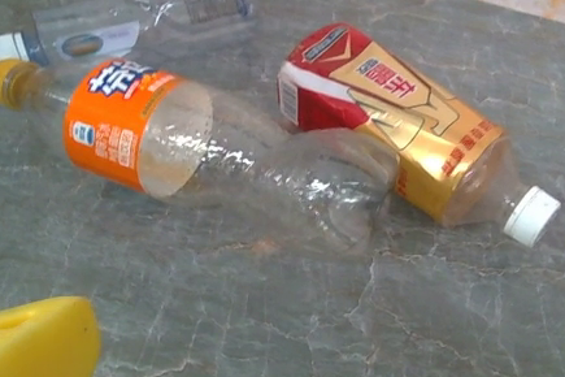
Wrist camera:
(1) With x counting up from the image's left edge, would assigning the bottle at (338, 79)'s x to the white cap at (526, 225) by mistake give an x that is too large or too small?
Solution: too small
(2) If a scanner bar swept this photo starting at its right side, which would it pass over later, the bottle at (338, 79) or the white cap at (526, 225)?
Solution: the bottle
